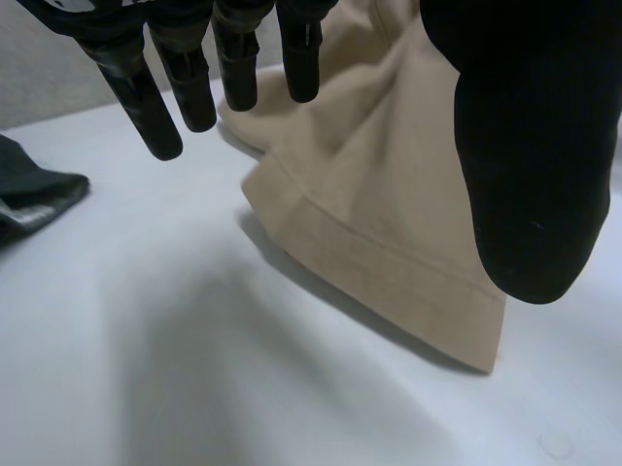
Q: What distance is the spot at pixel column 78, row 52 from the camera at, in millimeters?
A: 584 mm
